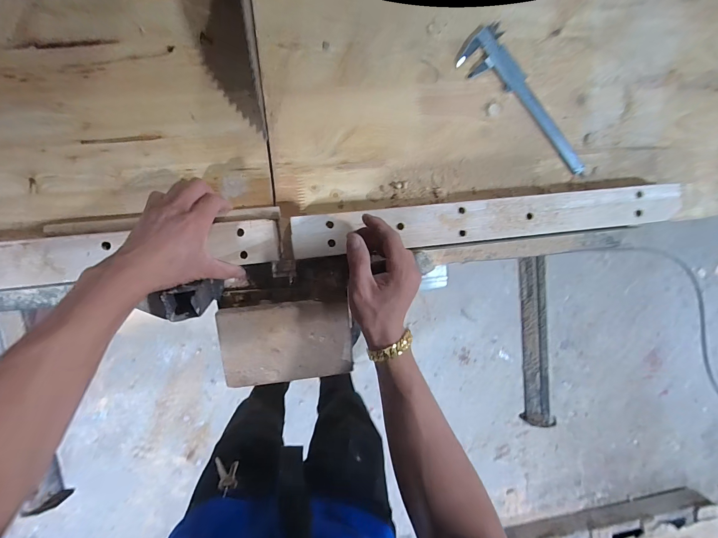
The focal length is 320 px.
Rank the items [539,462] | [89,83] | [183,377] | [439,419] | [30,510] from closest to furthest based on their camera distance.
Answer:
[439,419]
[89,83]
[30,510]
[183,377]
[539,462]

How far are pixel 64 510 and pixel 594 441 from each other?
79.54 inches

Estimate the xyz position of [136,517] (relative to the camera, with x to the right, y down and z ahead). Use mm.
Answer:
(-808, 902, 1176)

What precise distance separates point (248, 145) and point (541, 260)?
1.535ft

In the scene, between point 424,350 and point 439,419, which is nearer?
point 439,419

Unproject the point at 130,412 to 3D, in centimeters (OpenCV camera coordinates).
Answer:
(-79.6, 49.9, 112.9)

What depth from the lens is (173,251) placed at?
30.8 cm

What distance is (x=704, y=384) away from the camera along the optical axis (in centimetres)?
138.8

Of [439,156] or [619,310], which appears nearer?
[439,156]

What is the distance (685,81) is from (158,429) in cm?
160.3

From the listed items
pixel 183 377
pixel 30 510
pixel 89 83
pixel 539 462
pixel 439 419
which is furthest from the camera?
pixel 539 462

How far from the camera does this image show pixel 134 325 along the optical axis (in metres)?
1.069

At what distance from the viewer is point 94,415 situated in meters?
1.112

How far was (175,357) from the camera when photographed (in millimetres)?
1123

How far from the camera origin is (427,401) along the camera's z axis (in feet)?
1.063

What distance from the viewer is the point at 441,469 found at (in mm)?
299

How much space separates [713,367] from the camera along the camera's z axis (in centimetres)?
138.2

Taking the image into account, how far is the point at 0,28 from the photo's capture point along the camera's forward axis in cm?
34.6

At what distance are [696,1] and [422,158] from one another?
1.505ft

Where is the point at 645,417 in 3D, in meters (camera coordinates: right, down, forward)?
(1.235, 0.642, 1.397)

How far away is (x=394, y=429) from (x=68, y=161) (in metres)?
0.465

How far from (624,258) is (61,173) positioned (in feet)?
5.662

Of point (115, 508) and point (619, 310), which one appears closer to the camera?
point (115, 508)
